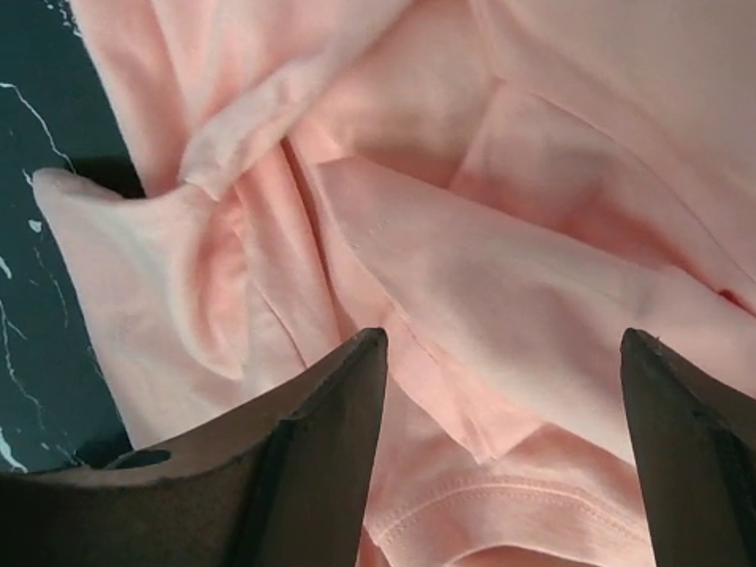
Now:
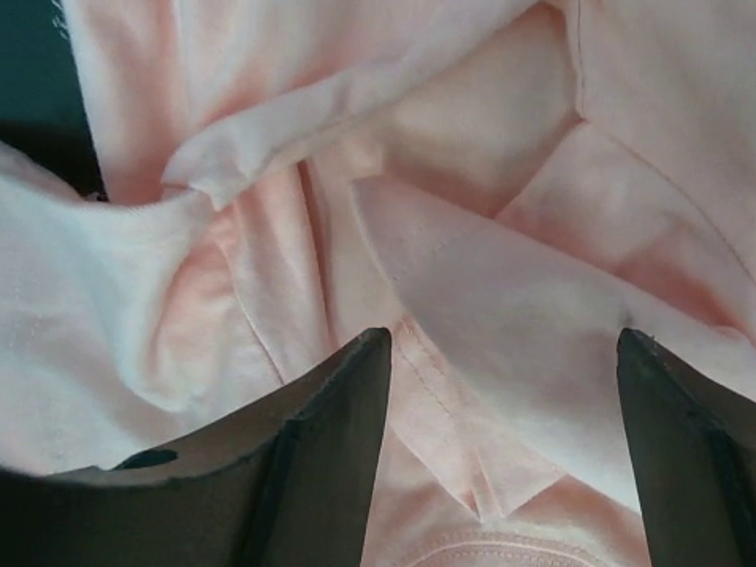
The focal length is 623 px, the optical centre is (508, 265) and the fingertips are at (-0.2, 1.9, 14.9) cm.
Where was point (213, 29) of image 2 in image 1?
[192, 49]
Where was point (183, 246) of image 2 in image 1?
[192, 231]
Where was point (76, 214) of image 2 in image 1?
[119, 212]
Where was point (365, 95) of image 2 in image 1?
[301, 86]
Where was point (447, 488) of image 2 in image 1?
[451, 435]
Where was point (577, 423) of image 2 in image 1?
[532, 373]
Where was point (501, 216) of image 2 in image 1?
[454, 184]
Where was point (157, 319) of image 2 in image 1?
[196, 297]
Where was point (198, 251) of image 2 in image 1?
[221, 237]
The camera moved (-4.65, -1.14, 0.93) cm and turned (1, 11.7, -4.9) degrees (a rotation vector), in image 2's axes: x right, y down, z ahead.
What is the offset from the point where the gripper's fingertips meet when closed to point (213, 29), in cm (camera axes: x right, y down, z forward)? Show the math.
Same point in image 1: (192, 49)
Lens distortion: small
Without the rotation = (192, 49) rotated by (-1, -11.7, 4.9) degrees = (37, -3)
Disparity in x = 37 - 213 = -176 px
Pixels from centre = 37 - 508 = -471 px
Depth = (focal length * move right - pixels from centre * move ahead) / disparity = (623 * (-4.65) - (-471) * 0.93) / (-176) = (-2896.95 - (-438.03)) / (-176) = -2458.92 / (-176) = 14.0 cm
Right of the camera = (x - centre x) * depth / focal length = (213 - 508) * 14.0 / 623 = -6.6 cm
Down from the camera = (y - centre y) * depth / focal length = (29 - 265) * 14.0 / 623 = -5.3 cm
Offset = (right, down, depth) - fingertips = (-6.6, -5.3, 14.0) - (-0.2, 1.9, 14.9) = (-6.4, -7.2, -0.9) cm
Is that point where the fingertips would close? no
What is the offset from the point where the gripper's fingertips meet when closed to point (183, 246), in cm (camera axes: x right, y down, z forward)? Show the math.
Same point in image 1: (192, 231)
Lens distortion: small
Without the rotation = (192, 231) rotated by (-1, -11.7, 4.9) degrees = (16, 201)
Disparity in x = 16 - 183 = -167 px
Pixels from centre = 16 - 508 = -492 px
Depth = (focal length * move right - pixels from centre * move ahead) / disparity = (623 * (-4.65) - (-492) * 0.93) / (-167) = (-2896.95 - (-457.56)) / (-167) = -2439.39 / (-167) = 14.6 cm
Right of the camera = (x - centre x) * depth / focal length = (183 - 508) * 14.6 / 623 = -7.6 cm
Down from the camera = (y - centre y) * depth / focal length = (246 - 265) * 14.6 / 623 = -0.4 cm
Offset = (right, down, depth) - fingertips = (-7.6, -0.4, 14.6) - (-0.2, 1.9, 14.9) = (-7.4, -2.3, -0.3) cm
Is that point where the fingertips would close? no
